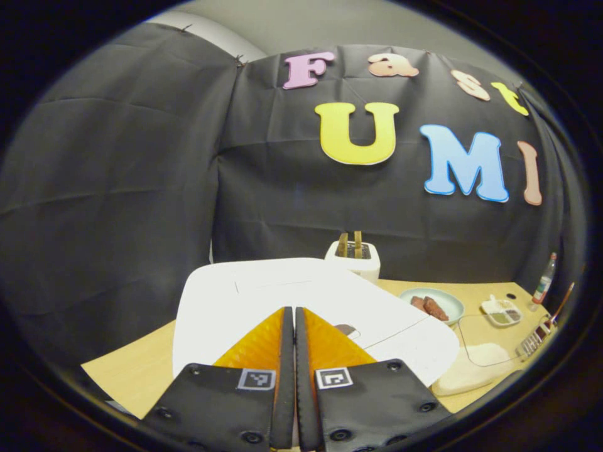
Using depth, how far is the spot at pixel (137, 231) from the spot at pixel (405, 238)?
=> Around 1027 millimeters.
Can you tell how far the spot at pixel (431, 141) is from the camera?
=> I'd say 577 millimeters.
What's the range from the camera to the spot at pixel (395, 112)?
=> Roughly 613 millimeters from the viewpoint.
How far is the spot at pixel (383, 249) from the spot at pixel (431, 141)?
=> I'd say 518 millimeters.
